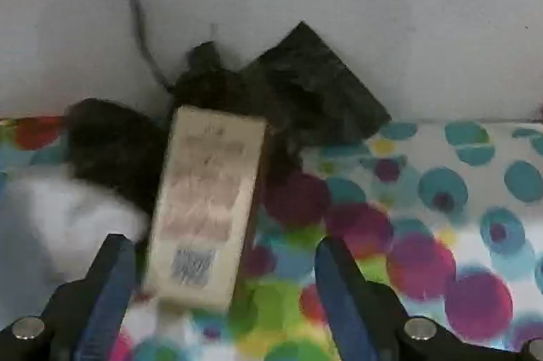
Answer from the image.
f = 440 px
For a robot that picked up the dotted cloth seen at (515, 277), which way would it carry it to reach the small beige box seen at (205, 211), left or right in the frame? Format: JSON
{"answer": "left"}
The direction from the small beige box seen at (205, 211) to the dotted cloth seen at (515, 277) in the image: down or up? Format: JSON
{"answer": "down"}
is the small beige box seen at (205, 211) more than 0.7 in across
Format: JSON
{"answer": true}
